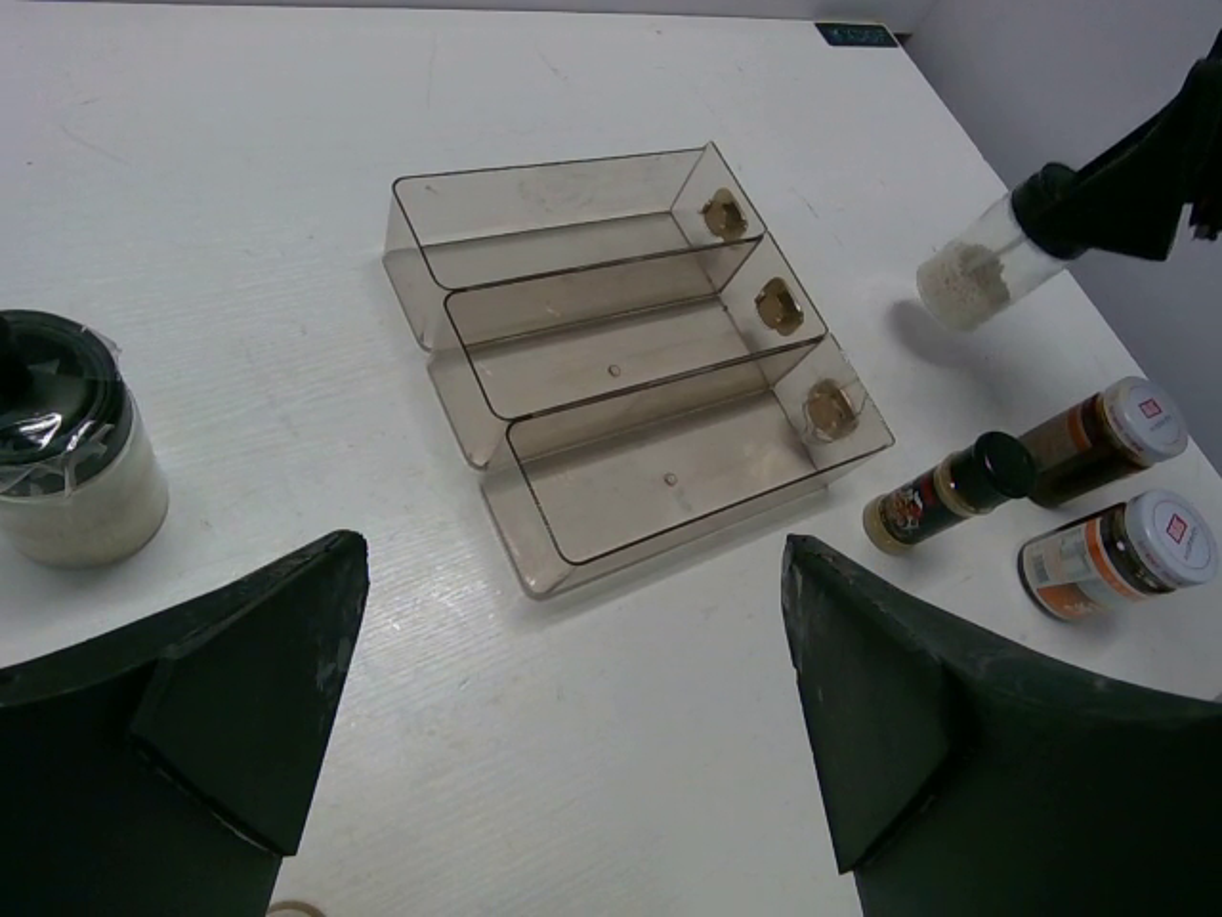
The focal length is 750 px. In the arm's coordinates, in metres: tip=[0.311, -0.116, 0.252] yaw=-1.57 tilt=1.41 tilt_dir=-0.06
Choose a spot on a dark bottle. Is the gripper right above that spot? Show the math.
Dark bottle: pixel (982, 476)
Where the gripper would land: (406, 740)
Gap right in the picture ≈ 0.280 m
Gap up in the picture ≈ 0.140 m
Picture right, in the arm's axes = (cos(yaw), sin(yaw)) = (cos(-1.57), sin(-1.57)) = (0.001, -1.000)
Picture up, in the arm's axes = (-sin(yaw), cos(yaw)) = (1.000, 0.001)
Move = gap right × picture right + gap up × picture up = 0.280 × (0.001, -1.000) + 0.140 × (1.000, 0.001) = (0.140, -0.280) m
New position = tip + move = (0.311, -0.116) + (0.140, -0.280) = (0.451, -0.396) m
Length of the move = √(0.140² + (-0.280)²) = 0.313 m
Lined up (within 0.02 m)? 0.313 ≥ 0.02, so no
